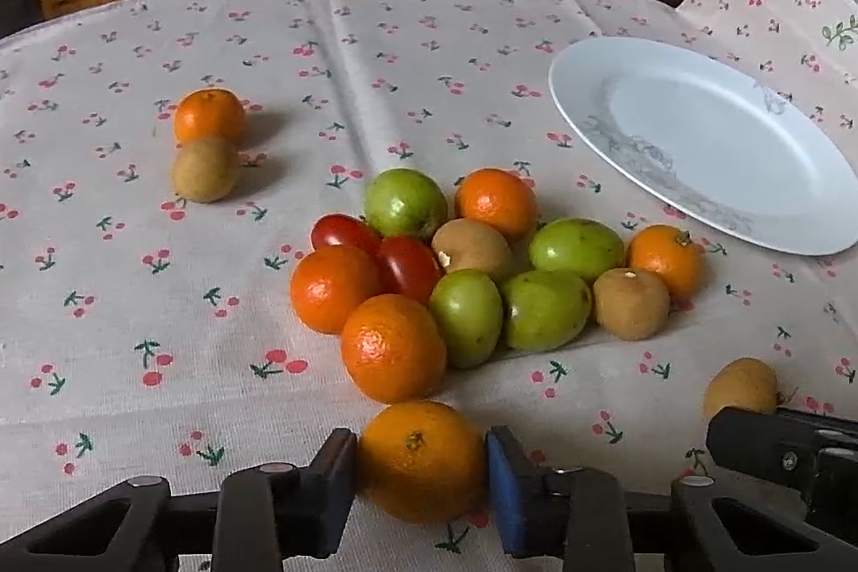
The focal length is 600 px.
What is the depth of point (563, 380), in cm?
19.7
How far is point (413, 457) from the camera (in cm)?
14.1
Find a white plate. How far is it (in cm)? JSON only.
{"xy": [696, 131], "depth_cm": 32.0}
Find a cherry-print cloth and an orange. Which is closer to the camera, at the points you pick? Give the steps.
Cherry-print cloth: pixel (64, 327), depth ~ 18.5 cm
Orange: pixel (422, 465), depth ~ 14.1 cm
Depths: 14.1 < 18.5
Closer to the camera: orange
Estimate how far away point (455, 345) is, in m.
0.186
